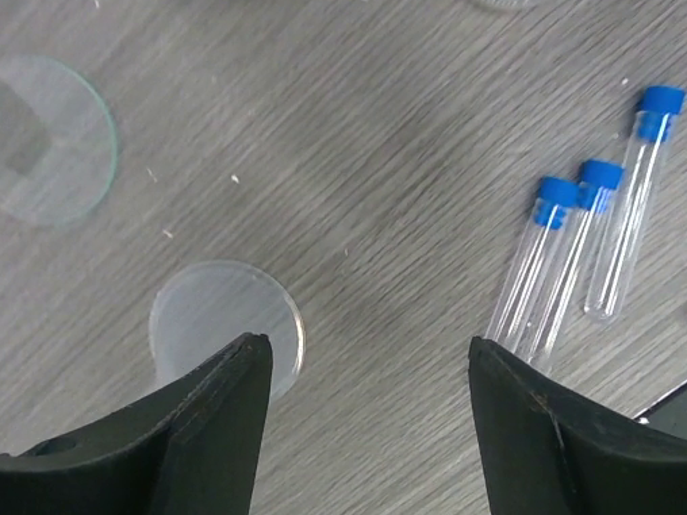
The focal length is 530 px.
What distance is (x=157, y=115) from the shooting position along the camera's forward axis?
0.204 m

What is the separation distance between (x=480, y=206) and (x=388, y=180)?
0.116ft

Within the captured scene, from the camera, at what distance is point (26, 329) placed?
22.5 centimetres

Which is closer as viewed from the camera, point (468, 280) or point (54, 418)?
point (468, 280)

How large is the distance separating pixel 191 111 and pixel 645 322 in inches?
7.41

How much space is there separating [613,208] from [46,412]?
0.243m

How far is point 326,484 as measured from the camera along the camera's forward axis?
0.220 meters

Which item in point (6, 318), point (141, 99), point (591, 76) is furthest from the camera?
point (6, 318)

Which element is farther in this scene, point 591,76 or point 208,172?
point 208,172

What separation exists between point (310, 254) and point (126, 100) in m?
0.089

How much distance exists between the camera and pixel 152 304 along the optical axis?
0.710 ft

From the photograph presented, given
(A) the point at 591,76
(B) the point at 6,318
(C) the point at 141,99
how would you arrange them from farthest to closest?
(B) the point at 6,318 > (C) the point at 141,99 > (A) the point at 591,76

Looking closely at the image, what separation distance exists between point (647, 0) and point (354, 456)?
20.1 cm

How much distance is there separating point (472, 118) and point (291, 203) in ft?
0.240

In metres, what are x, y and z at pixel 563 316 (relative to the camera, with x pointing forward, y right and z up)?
(0.196, 0.084, -0.023)

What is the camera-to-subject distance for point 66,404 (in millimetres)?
228

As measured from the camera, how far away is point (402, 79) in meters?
0.191

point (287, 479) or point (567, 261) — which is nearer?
point (567, 261)

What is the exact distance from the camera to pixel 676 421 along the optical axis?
0.197 meters

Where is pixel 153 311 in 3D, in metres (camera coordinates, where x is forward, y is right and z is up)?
(0.217, -0.076, -0.022)

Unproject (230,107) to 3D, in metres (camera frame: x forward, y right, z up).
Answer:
(0.201, -0.041, 0.055)

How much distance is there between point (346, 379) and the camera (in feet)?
0.693

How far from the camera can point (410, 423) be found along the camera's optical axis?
211 mm
